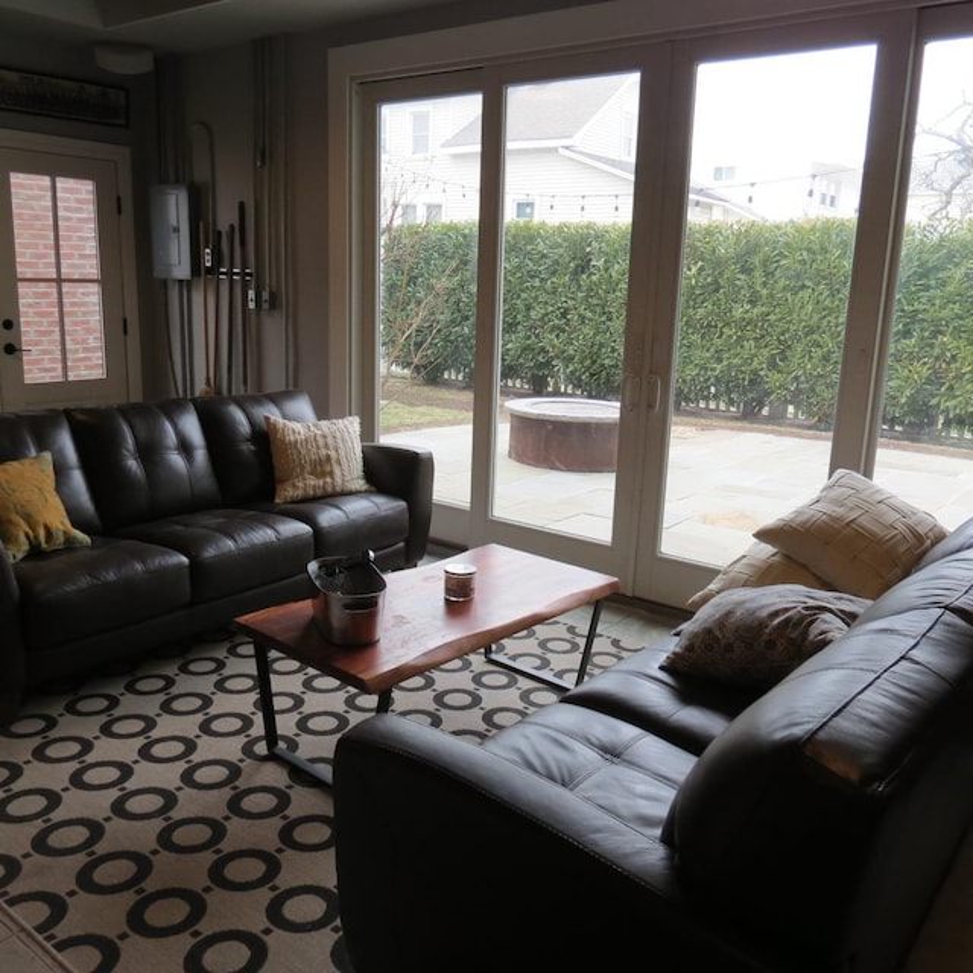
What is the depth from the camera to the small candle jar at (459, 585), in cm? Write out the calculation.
Edges: (459, 563), (459, 602)
True size parallel to the image plane ≈ 11.6 cm
Size in pixels = 602 − 563 = 39 px
Focal length ≈ 920 px
Depth = focal length × true size / size in pixels = 920 × 11.6 / 39 = 273.6 cm
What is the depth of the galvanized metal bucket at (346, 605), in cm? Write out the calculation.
Edges: (346, 556), (346, 647)
True size parallel to the image plane ≈ 23.5 cm
Size in pixels = 647 − 556 = 91 px
Depth = focal length × true size / size in pixels = 920 × 23.5 / 91 = 237.6 cm
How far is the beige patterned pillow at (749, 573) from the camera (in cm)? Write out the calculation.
Edges: (686, 606), (823, 582)
True size parallel to the image plane ≈ 38.1 cm
Size in pixels = √((823 − 686)² + (606 − 582)²) = 139 px
Depth = focal length × true size / size in pixels = 920 × 38.1 / 139 = 252.2 cm
